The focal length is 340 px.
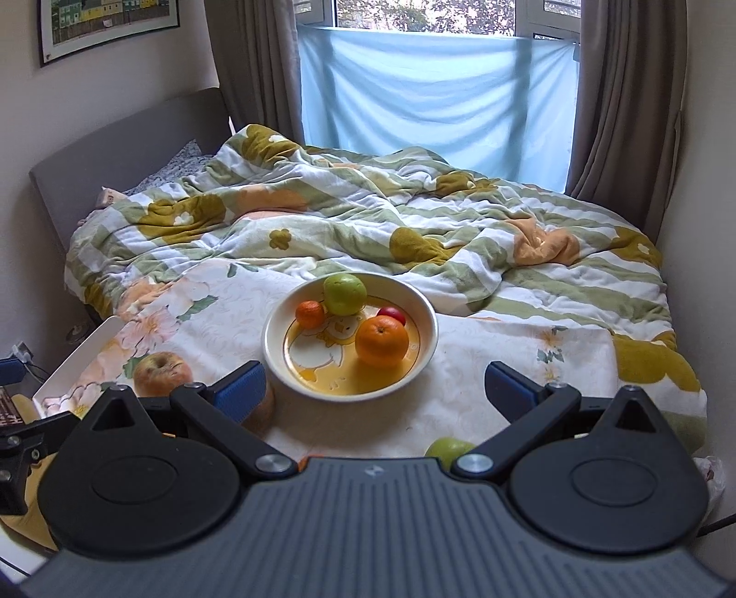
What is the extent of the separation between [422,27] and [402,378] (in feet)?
4.86

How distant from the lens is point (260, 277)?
513 mm

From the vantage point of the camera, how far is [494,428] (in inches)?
11.96

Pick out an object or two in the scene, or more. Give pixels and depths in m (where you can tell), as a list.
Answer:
- small green apple (449, 450): 0.250 m
- large yellow-red apple (162, 371): 0.299 m
- small red fruit (392, 314)
- rumpled striped quilt (460, 230): 0.919 m
- cream bowl (426, 336): 0.381 m
- small tangerine (309, 314): 0.400 m

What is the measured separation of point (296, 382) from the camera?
0.34 meters

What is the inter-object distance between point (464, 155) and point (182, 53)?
1.49 m

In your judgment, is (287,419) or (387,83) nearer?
(287,419)

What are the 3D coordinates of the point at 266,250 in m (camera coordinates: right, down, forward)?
(-0.281, -0.086, 0.875)

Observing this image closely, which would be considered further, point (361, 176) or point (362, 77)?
point (362, 77)

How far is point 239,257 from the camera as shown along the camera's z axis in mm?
876

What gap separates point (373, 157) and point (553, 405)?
1469mm

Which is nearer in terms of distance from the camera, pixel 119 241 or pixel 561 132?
pixel 119 241

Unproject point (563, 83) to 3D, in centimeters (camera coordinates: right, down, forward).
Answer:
(78.8, -81.8, 107.6)

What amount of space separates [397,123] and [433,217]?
725 millimetres

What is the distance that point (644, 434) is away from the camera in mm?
53

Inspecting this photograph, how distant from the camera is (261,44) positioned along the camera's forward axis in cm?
124.3

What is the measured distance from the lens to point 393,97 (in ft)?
4.64

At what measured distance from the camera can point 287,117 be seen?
1497 mm
